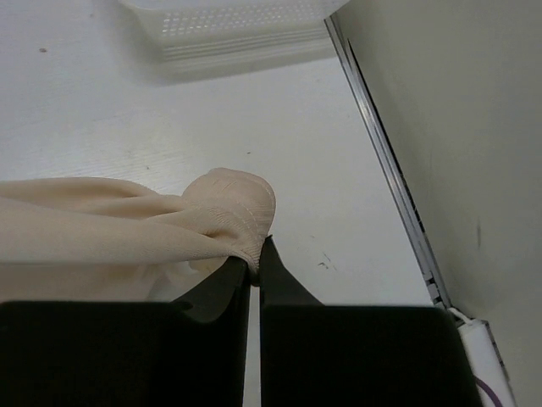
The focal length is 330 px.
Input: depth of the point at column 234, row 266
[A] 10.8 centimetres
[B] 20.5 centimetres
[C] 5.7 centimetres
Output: [A] 10.8 centimetres
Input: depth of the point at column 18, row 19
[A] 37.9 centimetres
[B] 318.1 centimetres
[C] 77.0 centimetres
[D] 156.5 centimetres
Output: [A] 37.9 centimetres
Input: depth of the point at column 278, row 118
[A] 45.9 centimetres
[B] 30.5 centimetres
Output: [A] 45.9 centimetres
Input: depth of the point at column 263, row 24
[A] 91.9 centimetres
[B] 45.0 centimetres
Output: [B] 45.0 centimetres
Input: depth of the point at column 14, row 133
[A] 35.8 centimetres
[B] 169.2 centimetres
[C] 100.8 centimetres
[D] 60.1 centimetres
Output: [A] 35.8 centimetres
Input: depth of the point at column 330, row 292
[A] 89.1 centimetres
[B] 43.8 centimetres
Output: [B] 43.8 centimetres
